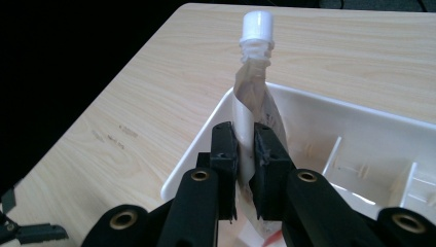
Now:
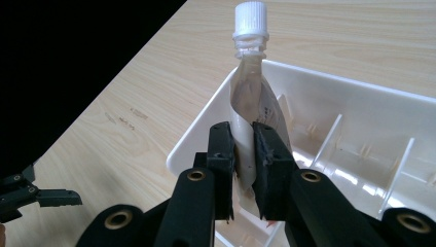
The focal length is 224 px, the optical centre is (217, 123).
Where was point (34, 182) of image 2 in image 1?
[15, 210]
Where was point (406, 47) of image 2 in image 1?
[396, 62]
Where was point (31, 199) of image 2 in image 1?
[10, 237]
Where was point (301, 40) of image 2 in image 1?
[293, 54]
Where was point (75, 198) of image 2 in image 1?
[60, 233]
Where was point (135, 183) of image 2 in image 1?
hidden
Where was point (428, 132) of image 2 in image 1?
[430, 156]
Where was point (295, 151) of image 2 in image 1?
hidden
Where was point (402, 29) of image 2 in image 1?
[390, 43]
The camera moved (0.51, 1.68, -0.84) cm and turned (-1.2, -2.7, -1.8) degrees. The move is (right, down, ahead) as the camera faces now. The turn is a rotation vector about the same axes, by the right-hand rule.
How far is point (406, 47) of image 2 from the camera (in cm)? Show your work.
Same point in image 1: (396, 62)
Lens distortion: small
Without the rotation = (396, 62) rotated by (1.2, 2.7, 1.8) degrees = (417, 60)
Disparity in y = 60 − 47 = 13 px
Pixels from centre = 60 − 123 = -63 px
Depth = (focal length × move down − pixels from centre × move ahead) ÷ disparity = (224 × 1.68 − (-63) × (-0.84)) ÷ 13 = (376.32 − 52.92) ÷ 13 = 323.4 ÷ 13 = 24.9 cm
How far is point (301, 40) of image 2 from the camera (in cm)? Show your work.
Same point in image 1: (293, 54)
Lens distortion: small
Without the rotation = (293, 54) rotated by (1.2, 2.7, 1.8) degrees = (308, 50)
Disparity in y = 50 − 40 = 10 px
Pixels from centre = 50 − 123 = -73 px
Depth = (focal length × move down − pixels from centre × move ahead) ÷ disparity = (224 × 1.68 − (-73) × (-0.84)) ÷ 10 = (376.32 − 61.32) ÷ 10 = 315 ÷ 10 = 31.5 cm
